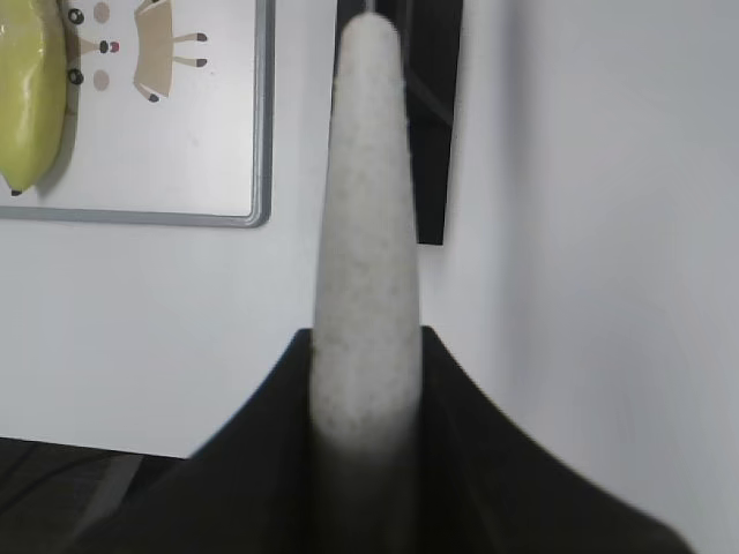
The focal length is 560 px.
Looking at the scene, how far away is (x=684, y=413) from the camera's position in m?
0.365

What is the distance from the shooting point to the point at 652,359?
36.3 cm

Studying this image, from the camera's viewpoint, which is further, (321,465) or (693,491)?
(693,491)

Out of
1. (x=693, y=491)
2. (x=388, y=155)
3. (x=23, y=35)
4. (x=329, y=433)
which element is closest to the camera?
(x=329, y=433)

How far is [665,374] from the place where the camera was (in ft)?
1.193

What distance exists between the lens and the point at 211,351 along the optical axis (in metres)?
0.383

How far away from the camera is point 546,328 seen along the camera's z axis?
366 millimetres

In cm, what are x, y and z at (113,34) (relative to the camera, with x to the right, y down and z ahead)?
(-16.5, -14.2, 36.5)

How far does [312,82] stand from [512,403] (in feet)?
0.804

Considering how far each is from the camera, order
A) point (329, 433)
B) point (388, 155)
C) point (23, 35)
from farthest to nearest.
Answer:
point (23, 35) → point (388, 155) → point (329, 433)

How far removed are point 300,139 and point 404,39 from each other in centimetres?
14.3

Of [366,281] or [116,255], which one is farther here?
[116,255]

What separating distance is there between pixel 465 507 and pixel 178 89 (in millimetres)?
357

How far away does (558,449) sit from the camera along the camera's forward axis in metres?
0.373

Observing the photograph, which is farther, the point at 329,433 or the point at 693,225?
the point at 693,225

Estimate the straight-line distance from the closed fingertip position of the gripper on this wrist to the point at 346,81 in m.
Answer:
0.063

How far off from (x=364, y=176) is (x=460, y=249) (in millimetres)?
266

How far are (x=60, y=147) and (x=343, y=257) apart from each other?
346 mm

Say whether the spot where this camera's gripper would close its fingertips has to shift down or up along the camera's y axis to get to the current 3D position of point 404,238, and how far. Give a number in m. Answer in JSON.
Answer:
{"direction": "up", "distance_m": 0.029}

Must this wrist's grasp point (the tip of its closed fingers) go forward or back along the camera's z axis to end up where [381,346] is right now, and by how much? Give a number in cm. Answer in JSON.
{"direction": "back", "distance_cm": 3.0}

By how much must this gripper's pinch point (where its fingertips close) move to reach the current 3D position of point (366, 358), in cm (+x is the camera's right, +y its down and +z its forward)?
(0.0, -0.9, -3.1)

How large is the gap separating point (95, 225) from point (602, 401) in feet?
1.155

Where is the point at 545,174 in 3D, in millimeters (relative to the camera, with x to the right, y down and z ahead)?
(110, -51, 358)

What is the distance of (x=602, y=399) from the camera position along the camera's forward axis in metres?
0.368

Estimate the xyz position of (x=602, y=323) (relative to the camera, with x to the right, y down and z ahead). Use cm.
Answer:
(14.7, 4.3, 36.3)

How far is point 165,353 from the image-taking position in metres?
0.385

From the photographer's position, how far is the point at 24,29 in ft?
1.117
